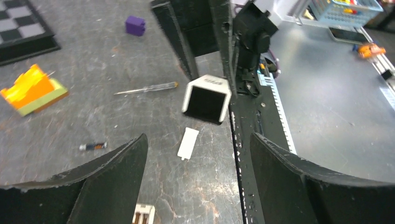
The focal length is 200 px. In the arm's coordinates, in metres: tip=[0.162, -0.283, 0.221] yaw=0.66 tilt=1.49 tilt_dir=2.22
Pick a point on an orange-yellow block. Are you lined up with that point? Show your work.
Orange-yellow block: at (32, 91)
Where the gripper would land, going straight down: (182, 198)
Gap right in the image ~ -0.257 m
Gap up in the image ~ 0.148 m
Image right, in the arm's axes = (cos(yaw), sin(yaw)) = (cos(0.66), sin(0.66)) = (0.790, 0.613)
Image up, in the arm's axes = (-sin(yaw), cos(yaw)) = (-0.613, 0.790)
Move = gap right * image right + gap up * image up = -0.257 * (0.790, 0.613) + 0.148 * (-0.613, 0.790) = (-0.294, -0.041) m
Target = tip + move = (0.162, -0.283) + (-0.294, -0.041) = (-0.132, -0.324) m
Distance to move = sqrt((-0.294)**2 + (-0.041)**2) = 0.297 m
Lined up (within 0.02 m)? 0.297 >= 0.02, so no
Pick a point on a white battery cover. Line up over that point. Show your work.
White battery cover: at (188, 143)
Where the gripper would land, going straight down: (182, 198)
Gap right in the image ~ 0.006 m
Gap up in the image ~ 0.096 m
Image right, in the arm's axes = (cos(yaw), sin(yaw)) = (cos(0.66), sin(0.66)) = (0.790, 0.613)
Image up, in the arm's axes = (-sin(yaw), cos(yaw)) = (-0.613, 0.790)
Move = gap right * image right + gap up * image up = 0.006 * (0.790, 0.613) + 0.096 * (-0.613, 0.790) = (-0.054, 0.080) m
Target = tip + move = (0.162, -0.283) + (-0.054, 0.080) = (0.108, -0.203) m
Distance to move = sqrt((-0.054)**2 + 0.080**2) = 0.097 m
Lined up already (within 0.02 m)? 0.097 >= 0.02, so no
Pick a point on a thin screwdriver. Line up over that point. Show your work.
Thin screwdriver: at (146, 88)
Where the gripper would land, going straight down: (182, 198)
Gap right in the image ~ -0.088 m
Gap up in the image ~ 0.218 m
Image right, in the arm's axes = (cos(yaw), sin(yaw)) = (cos(0.66), sin(0.66)) = (0.790, 0.613)
Image up, in the arm's axes = (-sin(yaw), cos(yaw)) = (-0.613, 0.790)
Move = gap right * image right + gap up * image up = -0.088 * (0.790, 0.613) + 0.218 * (-0.613, 0.790) = (-0.203, 0.118) m
Target = tip + move = (0.162, -0.283) + (-0.203, 0.118) = (-0.041, -0.165) m
Distance to move = sqrt((-0.203)**2 + 0.118**2) = 0.235 m
Lined up already (within 0.02 m)? 0.235 >= 0.02, so no
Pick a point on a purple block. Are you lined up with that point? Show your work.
Purple block: at (135, 25)
Where the gripper would land, going straight down: (182, 198)
Gap right in the image ~ -0.137 m
Gap up in the image ~ 0.391 m
Image right, in the arm's axes = (cos(yaw), sin(yaw)) = (cos(0.66), sin(0.66)) = (0.790, 0.613)
Image up, in the arm's axes = (-sin(yaw), cos(yaw)) = (-0.613, 0.790)
Move = gap right * image right + gap up * image up = -0.137 * (0.790, 0.613) + 0.391 * (-0.613, 0.790) = (-0.348, 0.225) m
Target = tip + move = (0.162, -0.283) + (-0.348, 0.225) = (-0.186, -0.058) m
Distance to move = sqrt((-0.348)**2 + 0.225**2) = 0.414 m
Lined up (within 0.02 m)? 0.414 >= 0.02, so no
